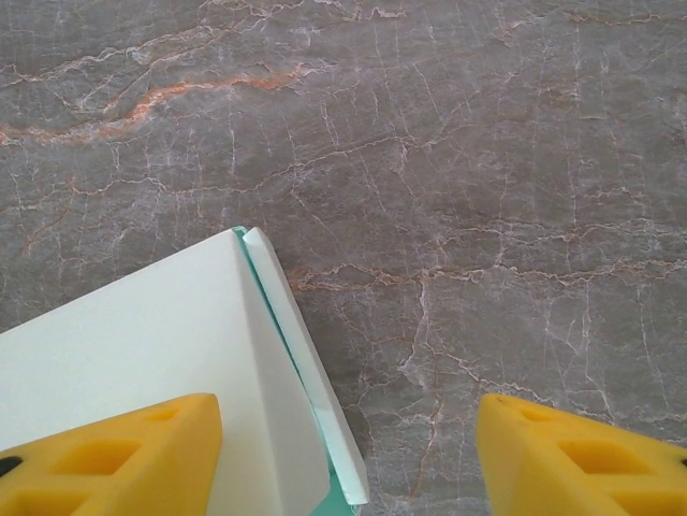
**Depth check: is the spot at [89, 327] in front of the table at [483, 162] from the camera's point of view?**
Yes

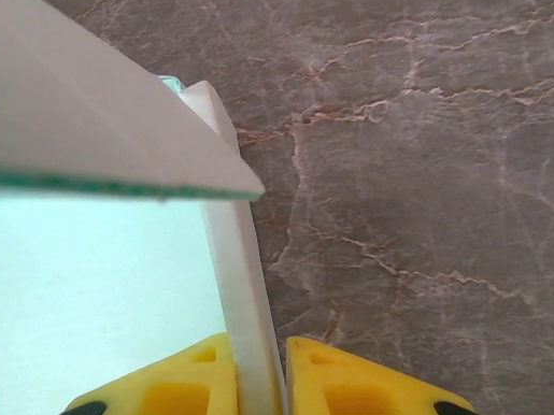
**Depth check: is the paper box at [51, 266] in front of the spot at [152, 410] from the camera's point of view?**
No

